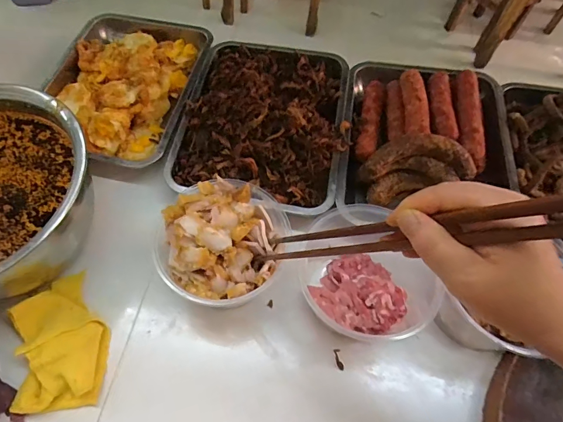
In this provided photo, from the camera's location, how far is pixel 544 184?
2.129ft

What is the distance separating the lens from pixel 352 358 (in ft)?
1.707

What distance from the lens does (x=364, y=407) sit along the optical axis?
490 millimetres

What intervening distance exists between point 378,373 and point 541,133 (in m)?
0.491

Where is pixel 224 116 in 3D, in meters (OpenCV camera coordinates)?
(-0.091, -0.151, 0.619)

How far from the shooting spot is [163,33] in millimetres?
794

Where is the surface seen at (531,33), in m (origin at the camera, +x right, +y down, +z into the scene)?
(1.438, -1.029, 2.383)

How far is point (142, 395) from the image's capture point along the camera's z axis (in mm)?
486

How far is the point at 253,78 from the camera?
0.670 metres

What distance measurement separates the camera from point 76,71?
2.399ft

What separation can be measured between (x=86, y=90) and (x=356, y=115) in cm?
48.6

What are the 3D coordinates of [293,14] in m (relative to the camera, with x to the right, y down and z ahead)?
(0.065, -1.119, 2.238)

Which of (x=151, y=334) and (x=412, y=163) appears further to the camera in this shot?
(x=412, y=163)

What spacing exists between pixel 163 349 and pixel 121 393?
71mm

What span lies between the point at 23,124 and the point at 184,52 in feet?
1.125

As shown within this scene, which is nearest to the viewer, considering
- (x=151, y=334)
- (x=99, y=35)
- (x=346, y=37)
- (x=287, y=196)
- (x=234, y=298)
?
(x=234, y=298)

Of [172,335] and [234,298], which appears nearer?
[234,298]

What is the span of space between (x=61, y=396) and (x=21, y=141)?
0.343 m

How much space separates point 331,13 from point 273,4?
0.340 meters

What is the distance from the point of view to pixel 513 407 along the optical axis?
18.55 inches

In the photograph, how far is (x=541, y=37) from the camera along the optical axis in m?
2.347

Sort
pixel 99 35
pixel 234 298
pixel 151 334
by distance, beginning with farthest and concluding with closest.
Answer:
pixel 99 35 → pixel 151 334 → pixel 234 298

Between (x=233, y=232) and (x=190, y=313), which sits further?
(x=190, y=313)
